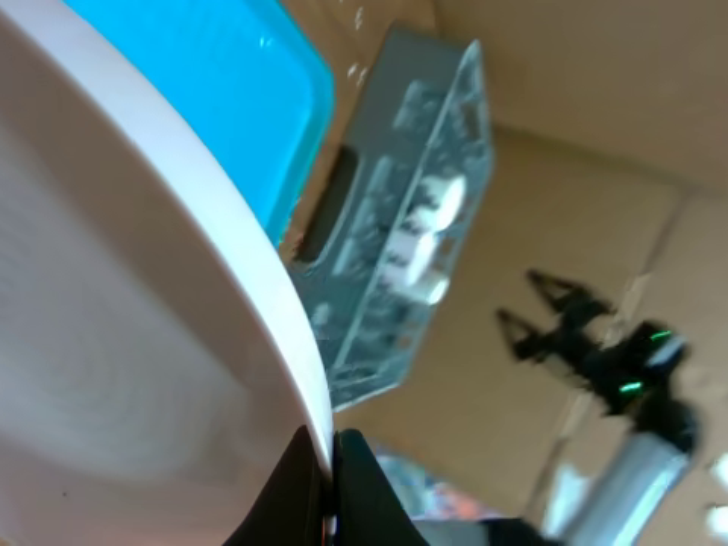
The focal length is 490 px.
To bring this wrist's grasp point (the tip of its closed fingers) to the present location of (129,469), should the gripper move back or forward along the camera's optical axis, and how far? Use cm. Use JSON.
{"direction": "forward", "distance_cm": 3.4}

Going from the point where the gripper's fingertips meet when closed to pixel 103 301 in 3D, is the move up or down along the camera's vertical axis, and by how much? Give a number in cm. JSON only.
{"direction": "up", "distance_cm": 2.8}

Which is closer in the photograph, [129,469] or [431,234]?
[129,469]

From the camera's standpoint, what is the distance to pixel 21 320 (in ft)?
0.369

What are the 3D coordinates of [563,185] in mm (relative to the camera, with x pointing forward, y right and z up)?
(1134, 444, 195)

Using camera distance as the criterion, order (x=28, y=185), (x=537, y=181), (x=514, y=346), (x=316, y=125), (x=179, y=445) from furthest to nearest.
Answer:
(x=537, y=181), (x=514, y=346), (x=316, y=125), (x=179, y=445), (x=28, y=185)

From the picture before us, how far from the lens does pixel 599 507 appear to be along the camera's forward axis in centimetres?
62.2

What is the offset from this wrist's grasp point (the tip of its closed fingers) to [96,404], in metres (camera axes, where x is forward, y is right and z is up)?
(0.026, -0.061, 0.000)

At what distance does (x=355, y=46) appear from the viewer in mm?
538

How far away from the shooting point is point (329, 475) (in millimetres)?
75

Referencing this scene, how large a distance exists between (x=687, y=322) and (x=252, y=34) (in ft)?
3.441

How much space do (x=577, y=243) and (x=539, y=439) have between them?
1.435 feet

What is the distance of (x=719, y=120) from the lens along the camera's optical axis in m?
0.754

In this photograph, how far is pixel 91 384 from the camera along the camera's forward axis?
4.66 inches

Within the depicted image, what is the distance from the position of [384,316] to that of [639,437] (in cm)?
44.6

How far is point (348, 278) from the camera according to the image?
586 mm

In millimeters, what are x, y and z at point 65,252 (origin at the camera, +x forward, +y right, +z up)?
(100, -63, 4)

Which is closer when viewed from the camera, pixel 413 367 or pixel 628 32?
pixel 628 32

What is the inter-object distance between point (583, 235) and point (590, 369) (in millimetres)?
513

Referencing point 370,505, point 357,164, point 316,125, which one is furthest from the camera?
point 357,164

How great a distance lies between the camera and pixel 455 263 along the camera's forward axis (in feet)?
3.882

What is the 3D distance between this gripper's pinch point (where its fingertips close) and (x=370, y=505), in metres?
0.033

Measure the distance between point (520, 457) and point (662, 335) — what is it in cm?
53.5

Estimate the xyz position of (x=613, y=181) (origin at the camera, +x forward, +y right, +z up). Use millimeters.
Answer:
(1108, 540, 199)

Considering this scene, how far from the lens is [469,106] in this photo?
744 millimetres

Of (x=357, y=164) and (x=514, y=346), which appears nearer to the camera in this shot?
(x=357, y=164)

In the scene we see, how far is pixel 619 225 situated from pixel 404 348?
540mm
